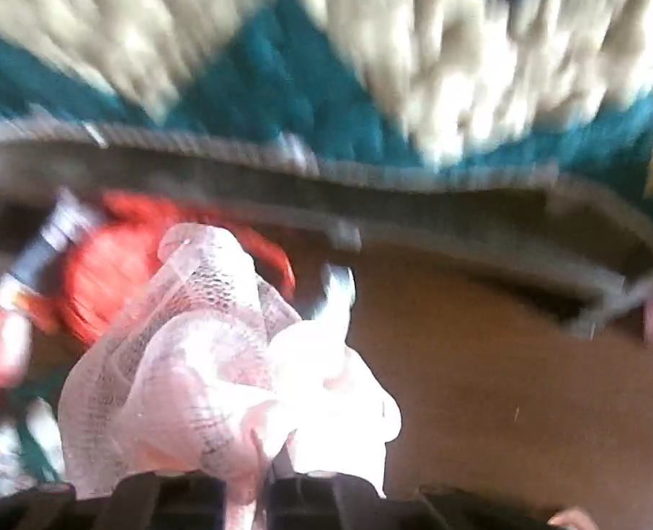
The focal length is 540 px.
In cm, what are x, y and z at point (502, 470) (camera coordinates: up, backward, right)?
(-17.1, -41.9, 15.7)

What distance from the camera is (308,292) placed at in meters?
0.444

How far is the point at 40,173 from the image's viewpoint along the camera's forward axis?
0.380 meters

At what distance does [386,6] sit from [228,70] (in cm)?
8.0

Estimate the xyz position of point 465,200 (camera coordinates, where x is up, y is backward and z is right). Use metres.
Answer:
(0.049, -0.387, 0.104)

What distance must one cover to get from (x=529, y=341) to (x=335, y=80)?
0.338 meters

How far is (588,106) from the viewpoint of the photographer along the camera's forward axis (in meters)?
0.207

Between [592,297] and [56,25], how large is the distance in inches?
18.18

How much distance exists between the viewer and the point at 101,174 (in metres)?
0.381

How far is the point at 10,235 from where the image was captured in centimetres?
47.1

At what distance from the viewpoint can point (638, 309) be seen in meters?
0.485

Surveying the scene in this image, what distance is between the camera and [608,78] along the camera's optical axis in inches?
7.36

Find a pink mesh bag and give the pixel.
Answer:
(202, 354)

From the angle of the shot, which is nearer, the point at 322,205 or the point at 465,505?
the point at 465,505

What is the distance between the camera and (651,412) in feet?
1.472

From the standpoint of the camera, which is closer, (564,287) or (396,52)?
(396,52)

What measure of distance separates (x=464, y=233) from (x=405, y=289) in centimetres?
9.8

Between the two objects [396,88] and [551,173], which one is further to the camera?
[551,173]
